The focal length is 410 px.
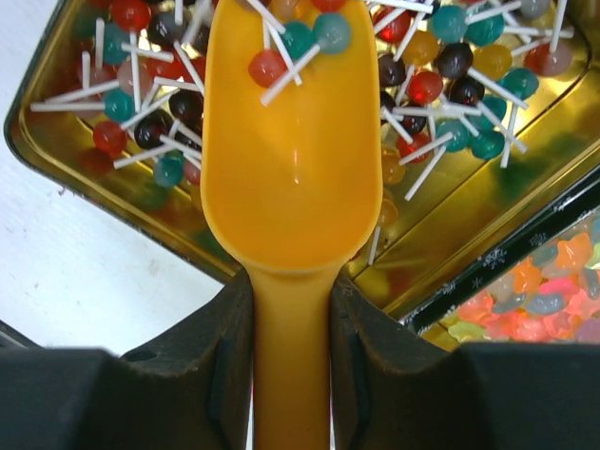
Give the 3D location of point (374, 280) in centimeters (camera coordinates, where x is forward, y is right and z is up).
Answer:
(21.6, 3.9, -2.9)

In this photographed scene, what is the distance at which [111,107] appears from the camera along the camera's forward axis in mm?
172

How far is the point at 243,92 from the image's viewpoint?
0.463ft

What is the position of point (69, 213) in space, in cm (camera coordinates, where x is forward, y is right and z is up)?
(21.7, -12.2, 0.6)

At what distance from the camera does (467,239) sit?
0.612ft

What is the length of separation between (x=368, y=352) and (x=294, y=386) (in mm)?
52

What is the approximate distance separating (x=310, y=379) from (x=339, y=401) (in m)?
0.019

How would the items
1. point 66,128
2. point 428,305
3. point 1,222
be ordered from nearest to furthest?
point 66,128
point 428,305
point 1,222

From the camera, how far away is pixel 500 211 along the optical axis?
0.590 feet

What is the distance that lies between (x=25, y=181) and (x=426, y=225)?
20.5 centimetres

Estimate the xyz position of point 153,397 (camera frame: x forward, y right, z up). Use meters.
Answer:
(0.045, -0.016, -0.019)

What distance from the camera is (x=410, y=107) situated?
0.587ft

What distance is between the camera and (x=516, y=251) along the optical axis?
0.171 metres

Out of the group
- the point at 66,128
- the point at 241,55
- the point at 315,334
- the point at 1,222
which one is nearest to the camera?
the point at 315,334

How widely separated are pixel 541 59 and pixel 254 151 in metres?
0.124

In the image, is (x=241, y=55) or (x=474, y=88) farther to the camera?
(x=474, y=88)

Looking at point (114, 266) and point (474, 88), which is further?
point (114, 266)

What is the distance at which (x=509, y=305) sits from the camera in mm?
234

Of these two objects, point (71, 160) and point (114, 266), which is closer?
point (71, 160)

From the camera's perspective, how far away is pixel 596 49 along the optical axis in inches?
6.47

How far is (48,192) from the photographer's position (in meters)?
0.211

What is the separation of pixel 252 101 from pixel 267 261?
59 mm

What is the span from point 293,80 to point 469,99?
3.09 inches
